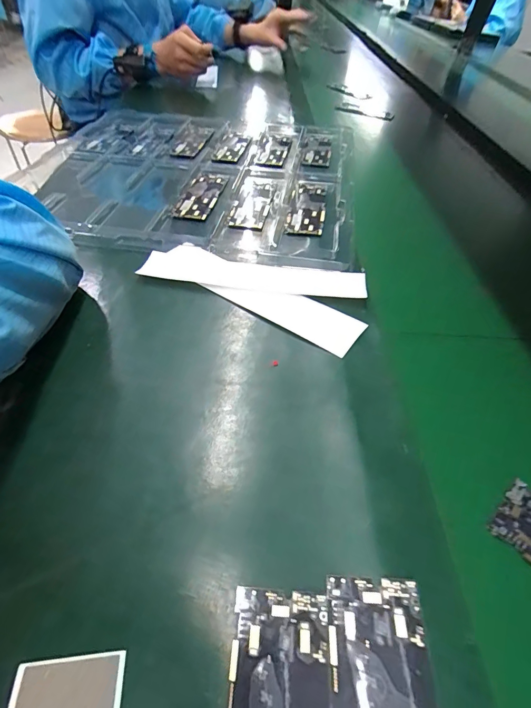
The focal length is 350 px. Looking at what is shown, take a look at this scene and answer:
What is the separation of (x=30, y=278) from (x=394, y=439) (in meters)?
0.268

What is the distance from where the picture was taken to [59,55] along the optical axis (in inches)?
28.94

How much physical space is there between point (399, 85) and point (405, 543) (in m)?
1.194

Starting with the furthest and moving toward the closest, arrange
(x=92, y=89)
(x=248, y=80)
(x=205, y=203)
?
(x=248, y=80) → (x=92, y=89) → (x=205, y=203)

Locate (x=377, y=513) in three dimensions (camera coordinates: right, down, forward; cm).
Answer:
(6.6, 9.4, 20.8)

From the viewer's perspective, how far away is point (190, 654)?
0.534ft

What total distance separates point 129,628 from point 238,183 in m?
0.480

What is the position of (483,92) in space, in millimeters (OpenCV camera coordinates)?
(607, -728, 988)

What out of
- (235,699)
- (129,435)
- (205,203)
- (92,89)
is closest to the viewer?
(235,699)

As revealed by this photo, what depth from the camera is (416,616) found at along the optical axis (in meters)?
0.171

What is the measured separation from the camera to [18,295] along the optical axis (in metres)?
0.227

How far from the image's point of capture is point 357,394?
10.32 inches

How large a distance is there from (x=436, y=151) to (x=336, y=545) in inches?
34.12

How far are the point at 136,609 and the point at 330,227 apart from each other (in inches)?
14.93

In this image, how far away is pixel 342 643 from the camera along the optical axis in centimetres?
16.6

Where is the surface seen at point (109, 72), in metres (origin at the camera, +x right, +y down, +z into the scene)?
(-0.332, -0.600, 0.756)

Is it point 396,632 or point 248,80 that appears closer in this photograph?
point 396,632

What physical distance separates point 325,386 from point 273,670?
0.165 metres

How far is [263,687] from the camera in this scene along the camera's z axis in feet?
0.510

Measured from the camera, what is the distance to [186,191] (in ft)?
1.497

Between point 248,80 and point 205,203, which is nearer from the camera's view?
point 205,203

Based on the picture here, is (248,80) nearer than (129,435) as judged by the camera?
No

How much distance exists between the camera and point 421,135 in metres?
0.883
